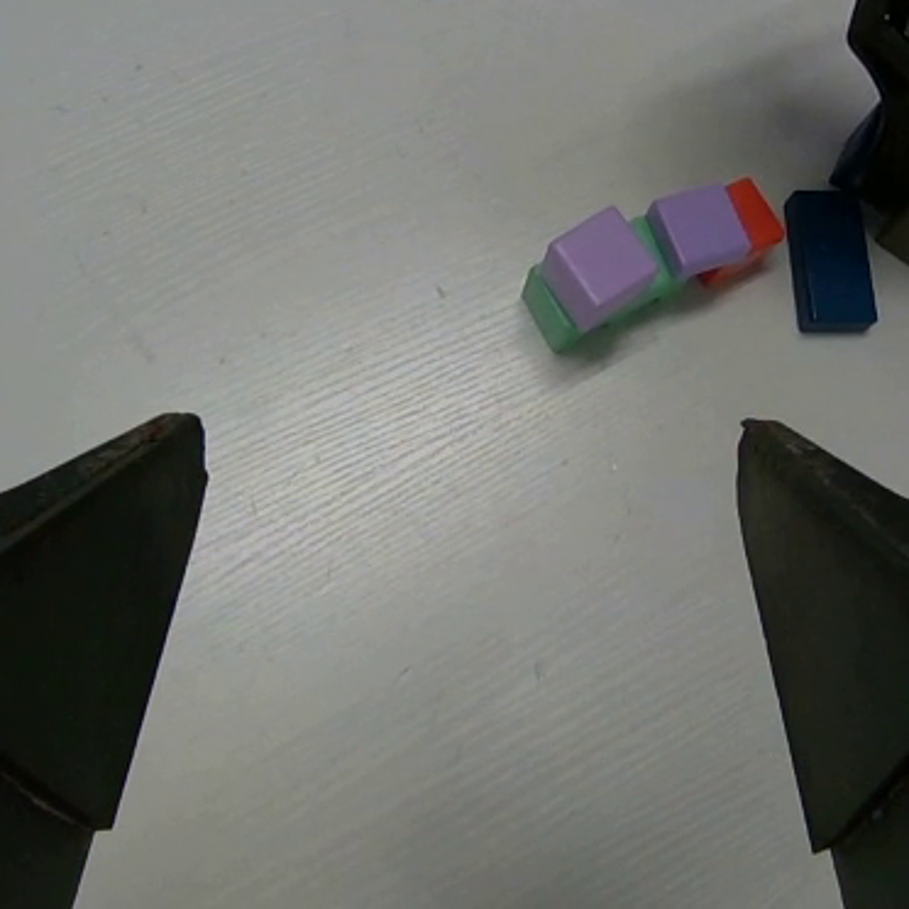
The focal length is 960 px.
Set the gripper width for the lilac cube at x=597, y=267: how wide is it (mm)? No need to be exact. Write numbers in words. thirty-five millimetres
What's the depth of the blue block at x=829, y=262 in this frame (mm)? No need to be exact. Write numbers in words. four hundred millimetres
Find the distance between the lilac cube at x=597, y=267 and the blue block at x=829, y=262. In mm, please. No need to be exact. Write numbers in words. one hundred twenty millimetres
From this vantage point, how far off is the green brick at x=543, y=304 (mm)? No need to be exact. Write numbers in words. three hundred seventy-two millimetres
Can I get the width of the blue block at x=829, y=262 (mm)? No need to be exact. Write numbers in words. thirty-three millimetres
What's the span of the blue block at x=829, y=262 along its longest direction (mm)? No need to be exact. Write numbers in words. sixty-one millimetres
